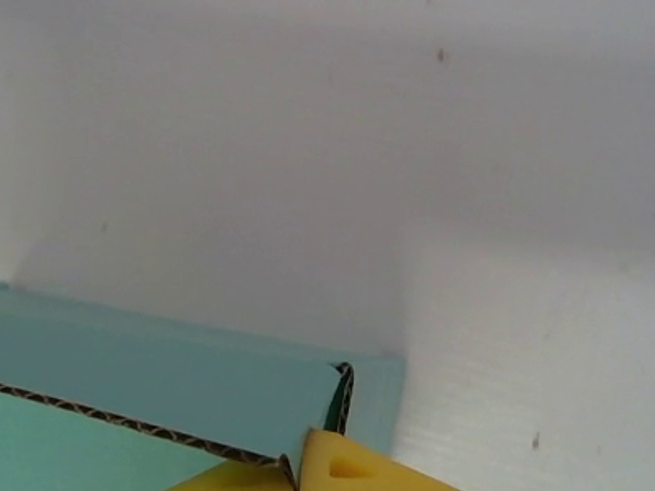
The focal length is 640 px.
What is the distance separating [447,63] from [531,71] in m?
0.03

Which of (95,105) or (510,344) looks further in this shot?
(95,105)

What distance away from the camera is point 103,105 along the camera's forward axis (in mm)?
236

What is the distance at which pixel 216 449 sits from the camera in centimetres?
8.2

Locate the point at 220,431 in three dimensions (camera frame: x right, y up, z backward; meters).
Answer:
(-0.014, -0.025, -0.085)

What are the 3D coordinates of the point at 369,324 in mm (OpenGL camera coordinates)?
(13, -26, -211)

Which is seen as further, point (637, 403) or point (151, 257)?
point (151, 257)

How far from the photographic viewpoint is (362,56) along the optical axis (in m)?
0.22

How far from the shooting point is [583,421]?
7.73 inches

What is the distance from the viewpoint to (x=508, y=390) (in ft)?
0.66

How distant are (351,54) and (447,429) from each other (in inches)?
5.01

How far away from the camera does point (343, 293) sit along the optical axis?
0.21m

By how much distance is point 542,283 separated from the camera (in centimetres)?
20.2

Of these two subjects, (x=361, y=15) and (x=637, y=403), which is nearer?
(x=637, y=403)

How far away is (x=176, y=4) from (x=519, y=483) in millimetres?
202

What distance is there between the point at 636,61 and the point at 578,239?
0.06 meters

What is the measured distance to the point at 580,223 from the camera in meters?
0.20

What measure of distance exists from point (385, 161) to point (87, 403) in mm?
145

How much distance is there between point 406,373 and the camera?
0.680 ft

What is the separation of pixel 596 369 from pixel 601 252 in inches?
1.37

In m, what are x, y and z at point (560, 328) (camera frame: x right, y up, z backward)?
(0.070, -0.025, -0.200)
